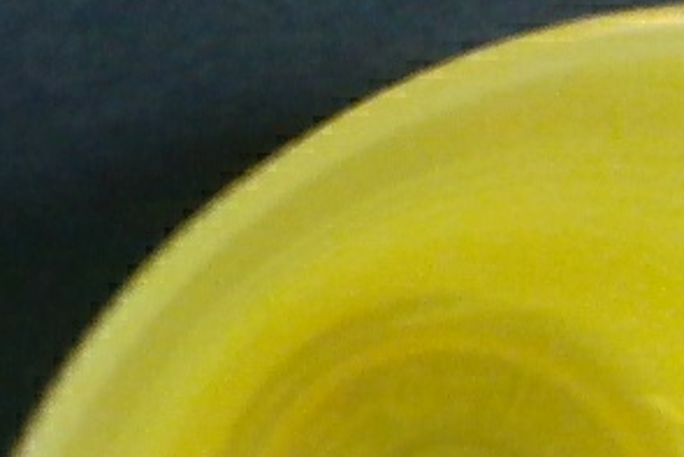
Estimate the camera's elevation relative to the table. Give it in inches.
6.1 in
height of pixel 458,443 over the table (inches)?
0.0 in
